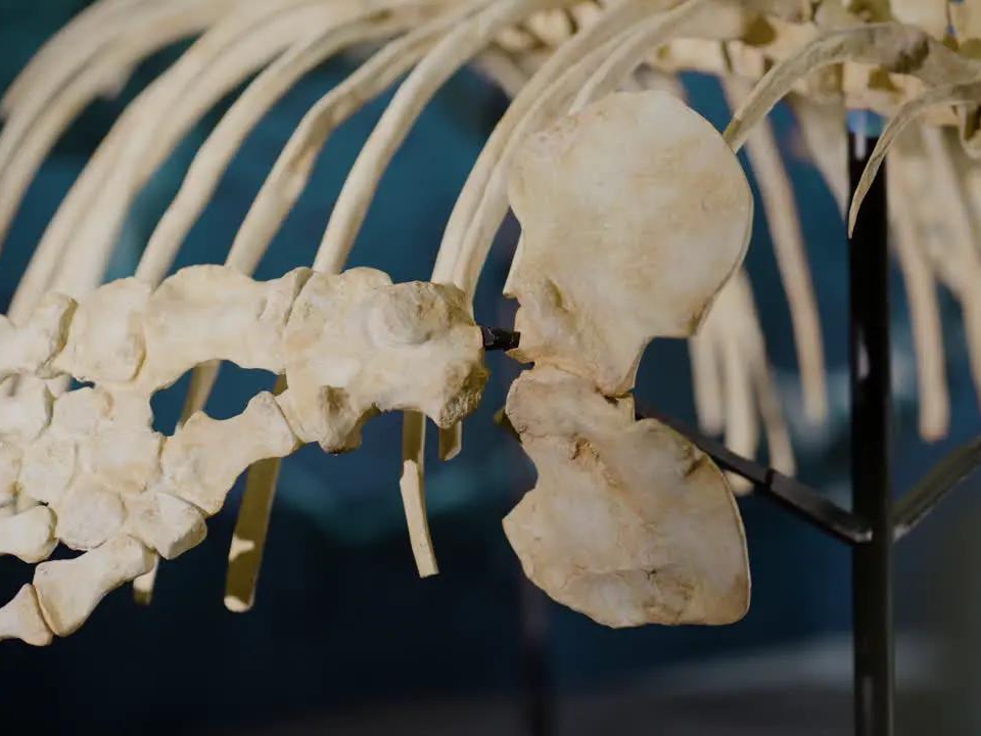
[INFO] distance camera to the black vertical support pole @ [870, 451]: 119 centimetres
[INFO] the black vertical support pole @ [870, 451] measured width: 2 centimetres
